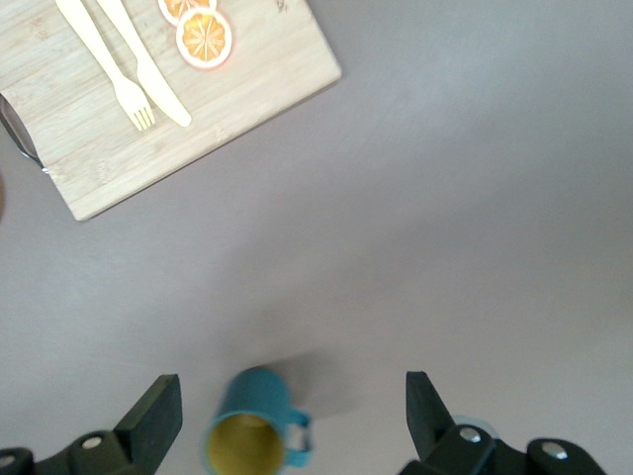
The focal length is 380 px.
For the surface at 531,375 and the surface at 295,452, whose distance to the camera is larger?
surface at 531,375
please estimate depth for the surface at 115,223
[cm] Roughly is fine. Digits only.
43
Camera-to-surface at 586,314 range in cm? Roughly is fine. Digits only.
45
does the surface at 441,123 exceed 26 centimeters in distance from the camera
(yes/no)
yes
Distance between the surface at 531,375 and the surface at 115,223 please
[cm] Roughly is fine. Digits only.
52
